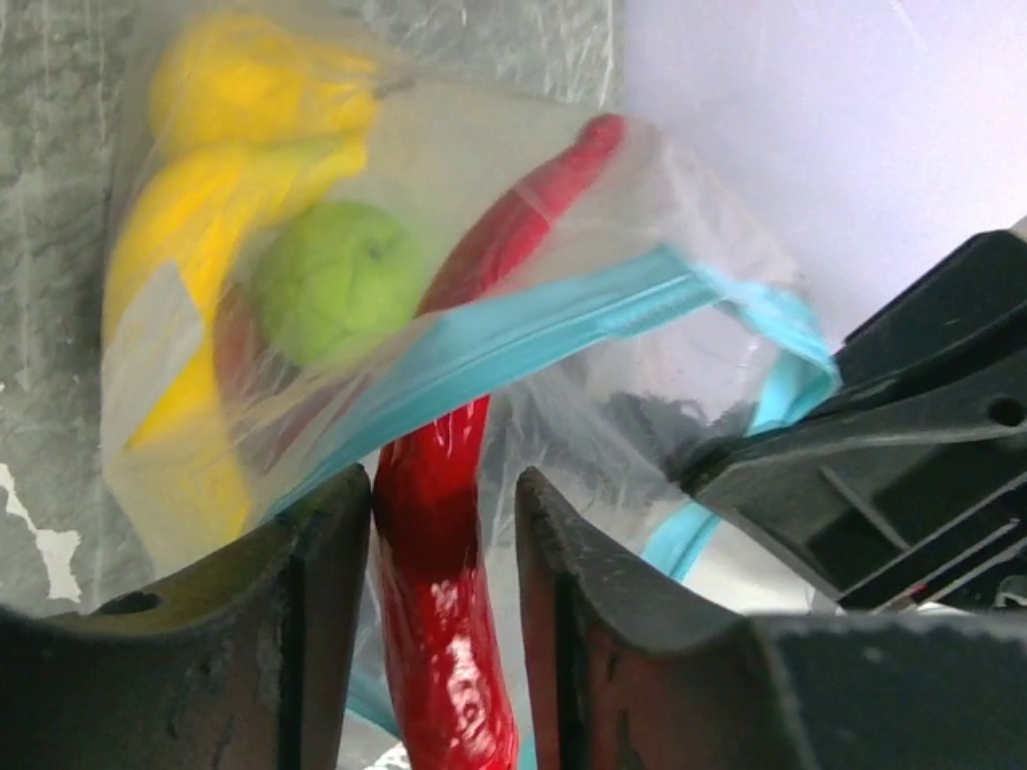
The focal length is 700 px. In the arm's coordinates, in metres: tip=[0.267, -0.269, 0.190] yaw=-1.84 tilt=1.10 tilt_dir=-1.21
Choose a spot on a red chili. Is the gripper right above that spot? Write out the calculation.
Red chili: pixel (454, 714)
Where the gripper would land: (10, 341)
Error right in the picture ~ -0.022 m (measured parallel to the ground, though from here the point appears right of the landing spot)
Error up in the picture ~ -0.039 m
Picture right, in the arm's axes = (cos(yaw), sin(yaw)) = (cos(-1.84), sin(-1.84)) = (-0.266, -0.964)
Picture up, in the arm's axes = (-sin(yaw), cos(yaw)) = (0.964, -0.266)
Move = error right * picture right + error up * picture up = -0.022 * (-0.266, -0.964) + (-0.039) * (0.964, -0.266) = (-0.032, 0.032) m
New position = tip + move = (0.267, -0.269) + (-0.032, 0.032) = (0.235, -0.237) m
Distance to move = sqrt((-0.032)**2 + 0.032**2) = 0.045 m
Lined up (within 0.02 m)? 0.045 >= 0.02, so no
